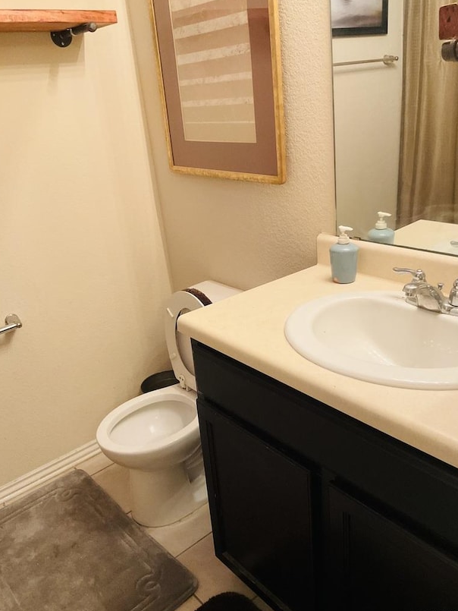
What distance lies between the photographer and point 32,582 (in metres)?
1.70

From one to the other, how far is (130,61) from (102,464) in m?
1.62

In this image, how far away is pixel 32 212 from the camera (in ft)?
6.26

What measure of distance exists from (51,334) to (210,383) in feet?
3.27

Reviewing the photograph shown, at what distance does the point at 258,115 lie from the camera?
157 cm

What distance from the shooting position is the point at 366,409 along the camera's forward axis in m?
0.89

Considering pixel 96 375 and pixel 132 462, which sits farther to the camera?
pixel 96 375

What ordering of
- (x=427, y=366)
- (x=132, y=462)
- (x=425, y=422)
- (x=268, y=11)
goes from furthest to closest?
(x=132, y=462) → (x=268, y=11) → (x=427, y=366) → (x=425, y=422)

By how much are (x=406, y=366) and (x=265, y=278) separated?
70 centimetres

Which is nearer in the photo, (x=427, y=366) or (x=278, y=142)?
(x=427, y=366)

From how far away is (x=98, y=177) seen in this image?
2.02 m

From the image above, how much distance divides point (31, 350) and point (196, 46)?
1.25m

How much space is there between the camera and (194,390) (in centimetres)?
197

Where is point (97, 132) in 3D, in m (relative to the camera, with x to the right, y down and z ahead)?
(-0.49, -0.65, 1.98)

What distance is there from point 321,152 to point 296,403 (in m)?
0.76

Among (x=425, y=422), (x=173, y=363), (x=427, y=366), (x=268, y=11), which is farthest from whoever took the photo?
(x=173, y=363)

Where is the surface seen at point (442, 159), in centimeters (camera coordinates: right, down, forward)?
(52, -35, 127)

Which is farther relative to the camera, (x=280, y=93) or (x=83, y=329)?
(x=83, y=329)

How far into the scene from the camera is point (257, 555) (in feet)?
4.54

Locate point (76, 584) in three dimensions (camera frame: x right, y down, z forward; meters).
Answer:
(-0.48, 0.88, 1.67)

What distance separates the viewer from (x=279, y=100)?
1485 millimetres

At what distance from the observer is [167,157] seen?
2028mm

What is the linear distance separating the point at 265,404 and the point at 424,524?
1.30 feet
